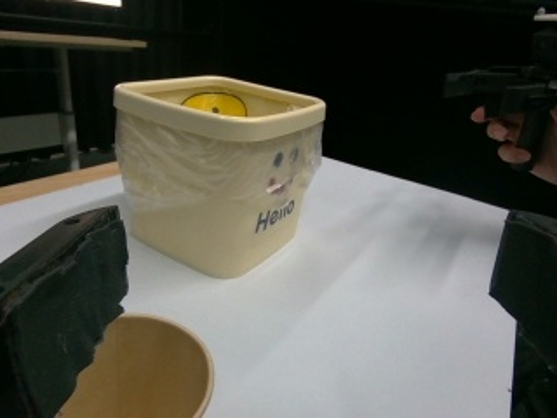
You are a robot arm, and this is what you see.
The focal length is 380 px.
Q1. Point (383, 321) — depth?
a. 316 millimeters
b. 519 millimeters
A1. a

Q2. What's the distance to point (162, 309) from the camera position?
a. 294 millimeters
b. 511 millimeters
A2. a

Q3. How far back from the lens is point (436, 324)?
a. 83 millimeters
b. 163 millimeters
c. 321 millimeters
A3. c

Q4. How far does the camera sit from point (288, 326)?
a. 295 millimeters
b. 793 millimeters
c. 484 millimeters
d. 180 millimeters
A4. a

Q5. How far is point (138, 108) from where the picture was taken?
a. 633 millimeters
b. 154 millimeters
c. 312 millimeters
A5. c

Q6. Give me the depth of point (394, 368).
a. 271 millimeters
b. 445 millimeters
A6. a

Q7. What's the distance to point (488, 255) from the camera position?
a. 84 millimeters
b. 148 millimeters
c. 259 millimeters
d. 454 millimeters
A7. d

